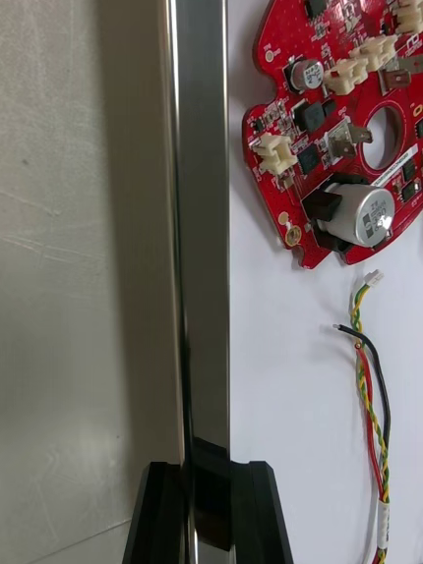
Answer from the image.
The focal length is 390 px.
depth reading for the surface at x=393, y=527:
19.0 centimeters
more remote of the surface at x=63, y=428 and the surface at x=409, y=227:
the surface at x=409, y=227
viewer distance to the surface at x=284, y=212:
10.9 centimeters
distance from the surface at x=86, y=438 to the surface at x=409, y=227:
13.0 centimeters
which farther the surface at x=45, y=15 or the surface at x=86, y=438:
the surface at x=86, y=438
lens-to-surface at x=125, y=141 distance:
9.4 centimeters
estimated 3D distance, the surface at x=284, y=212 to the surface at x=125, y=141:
4.6 centimeters
